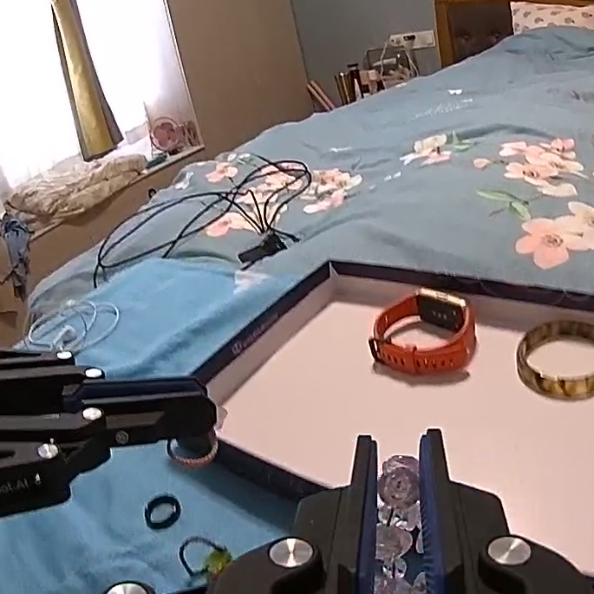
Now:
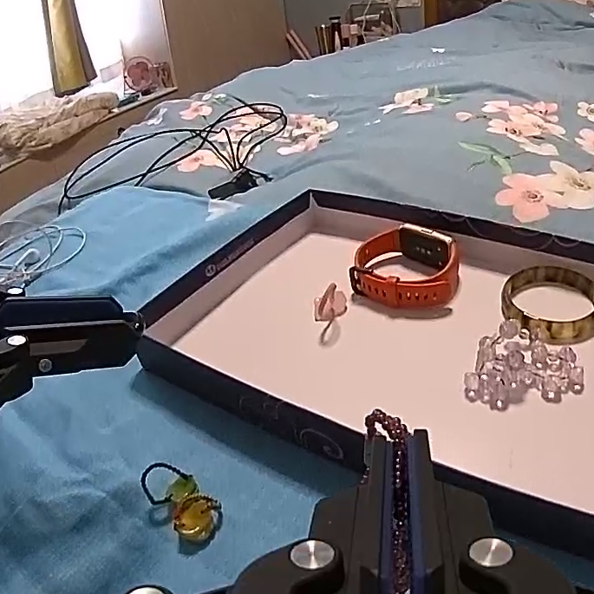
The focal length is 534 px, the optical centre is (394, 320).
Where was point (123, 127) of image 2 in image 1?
[153, 189]
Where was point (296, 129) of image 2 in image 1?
[320, 186]
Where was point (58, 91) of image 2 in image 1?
[86, 155]
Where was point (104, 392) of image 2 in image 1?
[144, 469]
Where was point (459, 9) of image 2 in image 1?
[472, 46]
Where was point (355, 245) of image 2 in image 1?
[374, 313]
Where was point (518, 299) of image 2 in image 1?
[532, 358]
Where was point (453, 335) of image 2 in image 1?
[470, 399]
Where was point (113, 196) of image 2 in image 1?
[143, 270]
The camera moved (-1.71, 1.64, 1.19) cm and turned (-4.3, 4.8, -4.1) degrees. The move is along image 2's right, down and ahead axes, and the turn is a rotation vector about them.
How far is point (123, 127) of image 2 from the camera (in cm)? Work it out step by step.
Same point in image 1: (153, 189)
Lens distortion: too large to triangulate
Depth ≈ 207.4 cm
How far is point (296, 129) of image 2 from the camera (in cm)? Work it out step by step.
Same point in image 1: (320, 186)
Lens distortion: too large to triangulate
Depth ≈ 96.7 cm
